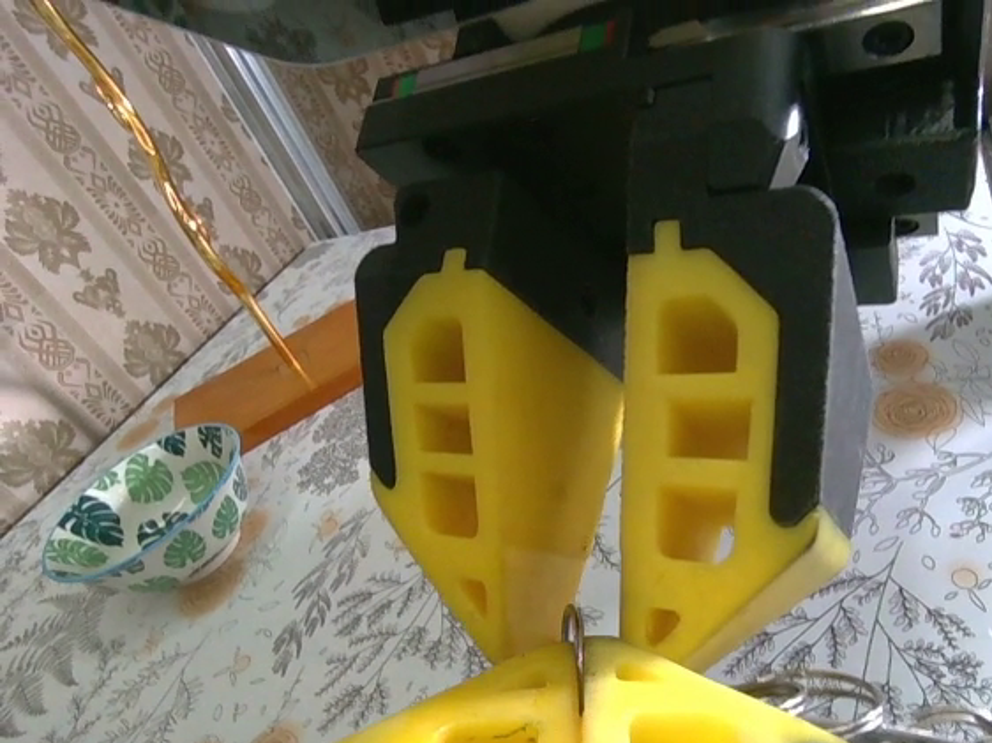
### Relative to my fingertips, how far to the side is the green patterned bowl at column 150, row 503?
Left: 27.8 centimetres.

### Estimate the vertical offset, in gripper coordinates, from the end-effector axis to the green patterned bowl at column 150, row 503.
Down: 17.0 centimetres.

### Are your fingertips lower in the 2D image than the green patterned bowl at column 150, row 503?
Yes.

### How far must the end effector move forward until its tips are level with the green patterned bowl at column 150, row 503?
30.9 centimetres.

